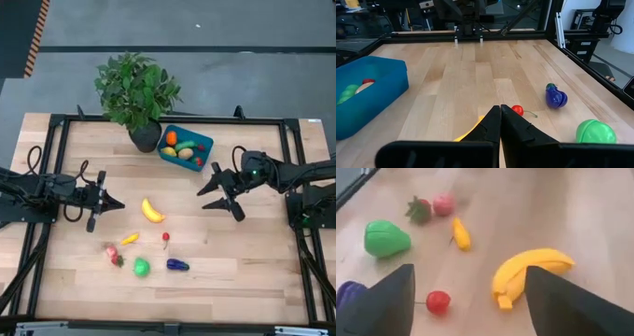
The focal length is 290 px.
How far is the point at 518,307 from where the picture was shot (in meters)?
0.307

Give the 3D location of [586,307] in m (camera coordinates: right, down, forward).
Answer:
(0.025, 0.014, 0.078)

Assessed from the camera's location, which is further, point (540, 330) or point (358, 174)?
point (358, 174)

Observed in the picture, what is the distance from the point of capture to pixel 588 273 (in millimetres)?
337

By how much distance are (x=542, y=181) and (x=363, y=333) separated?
0.475m

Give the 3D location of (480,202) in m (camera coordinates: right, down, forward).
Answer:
(-0.009, -0.078, 0.461)

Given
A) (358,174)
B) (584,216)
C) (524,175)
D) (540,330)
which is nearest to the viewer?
(540,330)

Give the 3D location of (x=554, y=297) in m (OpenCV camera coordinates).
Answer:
(0.020, 0.013, 0.089)

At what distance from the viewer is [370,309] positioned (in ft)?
0.217

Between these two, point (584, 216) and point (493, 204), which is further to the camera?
point (493, 204)

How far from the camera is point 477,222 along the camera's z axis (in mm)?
422

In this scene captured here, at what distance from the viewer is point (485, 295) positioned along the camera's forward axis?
31.9 cm

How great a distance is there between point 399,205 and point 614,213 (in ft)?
1.061

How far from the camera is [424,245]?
1.277 ft

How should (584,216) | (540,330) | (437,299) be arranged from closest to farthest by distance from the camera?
(540,330), (437,299), (584,216)

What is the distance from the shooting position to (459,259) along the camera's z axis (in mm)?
365

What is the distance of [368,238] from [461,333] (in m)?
0.167

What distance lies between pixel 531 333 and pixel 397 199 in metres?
0.330

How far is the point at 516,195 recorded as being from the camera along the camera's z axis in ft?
1.537

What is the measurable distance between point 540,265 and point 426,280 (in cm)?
13.2

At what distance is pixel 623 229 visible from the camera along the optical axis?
1.275 ft

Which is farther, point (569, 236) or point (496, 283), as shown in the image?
point (569, 236)

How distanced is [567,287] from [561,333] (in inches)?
0.53
